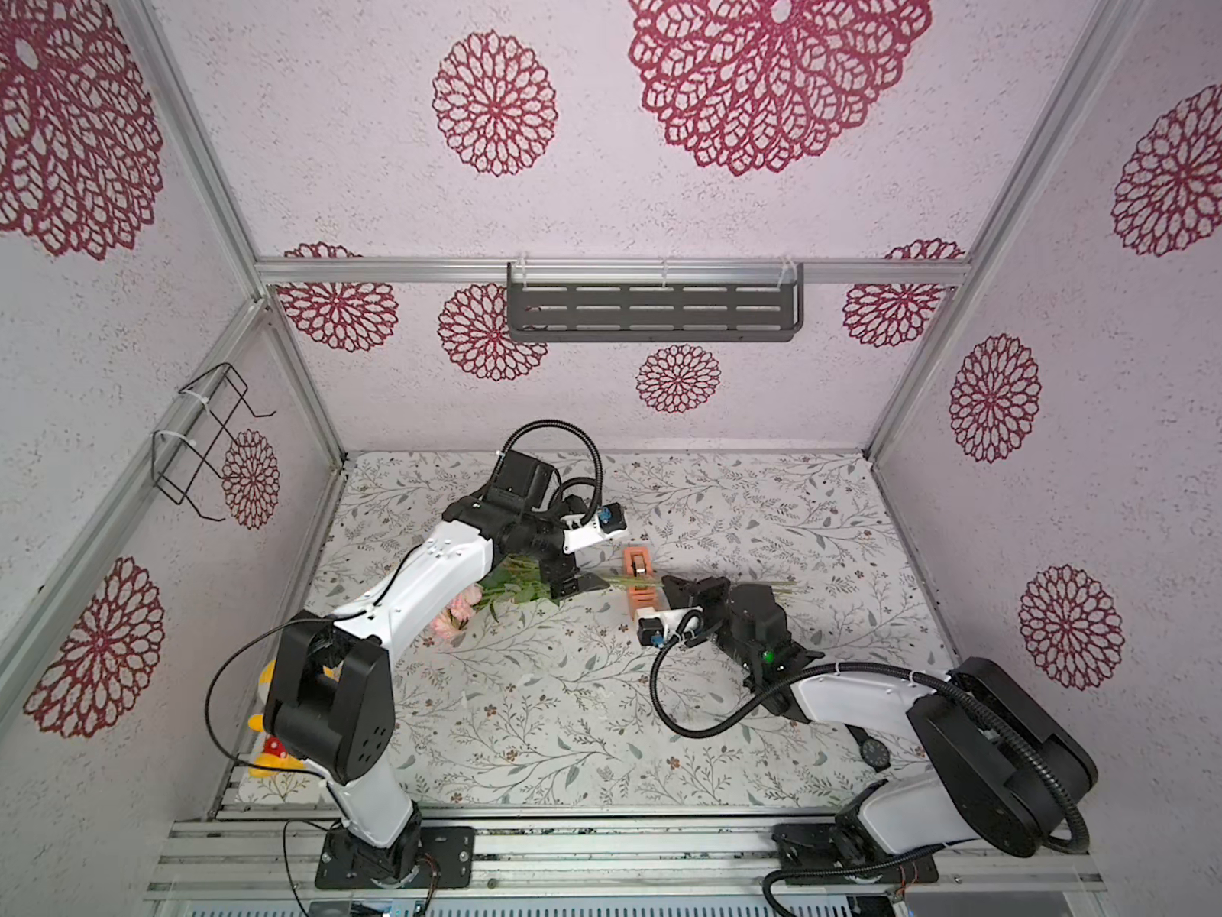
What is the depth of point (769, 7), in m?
0.703
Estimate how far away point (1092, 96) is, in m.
0.746
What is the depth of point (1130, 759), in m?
0.705
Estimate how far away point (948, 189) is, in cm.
86.8
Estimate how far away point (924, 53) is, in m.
0.741
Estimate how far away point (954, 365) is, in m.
1.034
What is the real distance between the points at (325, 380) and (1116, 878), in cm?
144.6
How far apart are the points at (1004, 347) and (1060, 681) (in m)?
0.514
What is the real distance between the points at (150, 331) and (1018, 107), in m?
1.208
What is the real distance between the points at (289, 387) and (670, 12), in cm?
86.9
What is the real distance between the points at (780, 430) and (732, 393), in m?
0.166
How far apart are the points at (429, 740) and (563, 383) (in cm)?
69.6
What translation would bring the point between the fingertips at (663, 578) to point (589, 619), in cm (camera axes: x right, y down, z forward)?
-11.3, 8.3, 9.9
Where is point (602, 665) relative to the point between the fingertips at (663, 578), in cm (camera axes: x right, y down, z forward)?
-9.4, 14.8, 4.8
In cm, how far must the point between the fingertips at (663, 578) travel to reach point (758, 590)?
20.2
